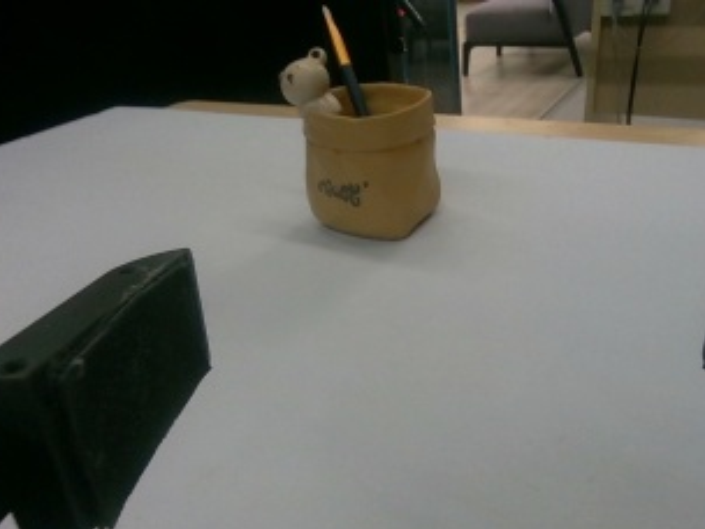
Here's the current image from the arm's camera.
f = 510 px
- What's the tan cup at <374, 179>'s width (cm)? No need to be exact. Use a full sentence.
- The true width of the tan cup at <374, 179> is 8 cm.
